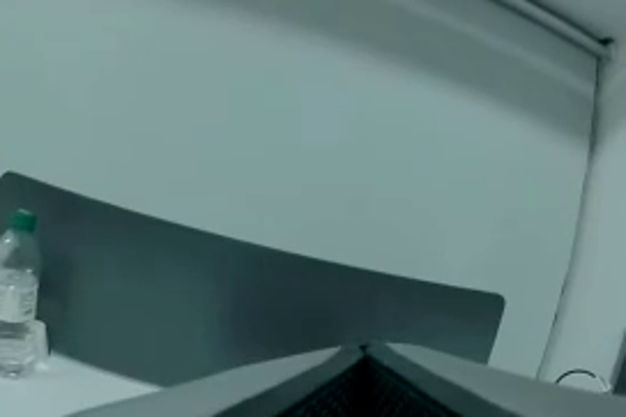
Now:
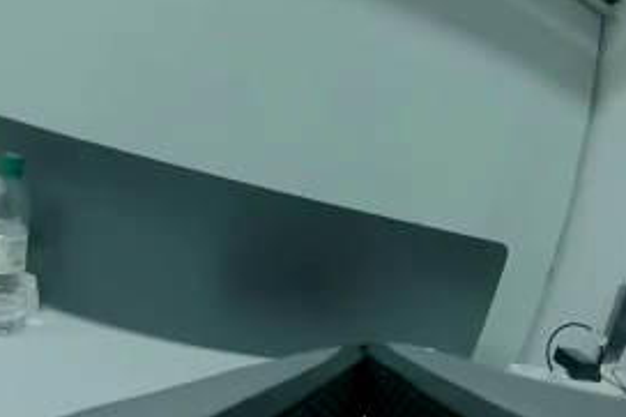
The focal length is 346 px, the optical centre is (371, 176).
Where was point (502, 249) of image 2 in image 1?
[499, 300]
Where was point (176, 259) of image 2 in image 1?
[180, 313]
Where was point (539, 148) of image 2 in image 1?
[539, 193]
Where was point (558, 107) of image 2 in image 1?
[556, 151]
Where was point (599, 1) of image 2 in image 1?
[593, 42]
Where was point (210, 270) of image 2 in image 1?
[213, 325]
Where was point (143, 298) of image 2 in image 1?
[149, 349]
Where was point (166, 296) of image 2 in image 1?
[171, 348]
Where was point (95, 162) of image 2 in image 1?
[104, 220]
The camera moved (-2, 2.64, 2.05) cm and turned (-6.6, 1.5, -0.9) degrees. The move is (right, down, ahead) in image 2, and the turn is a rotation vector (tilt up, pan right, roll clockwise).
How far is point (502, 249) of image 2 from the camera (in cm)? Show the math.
In image 1: (499, 300)
Lens distortion: too large to triangulate
Estimated depth ≈ 56.0 cm
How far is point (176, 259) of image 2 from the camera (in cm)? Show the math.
In image 1: (180, 313)
Lens distortion: too large to triangulate
Estimated depth ≈ 41.9 cm
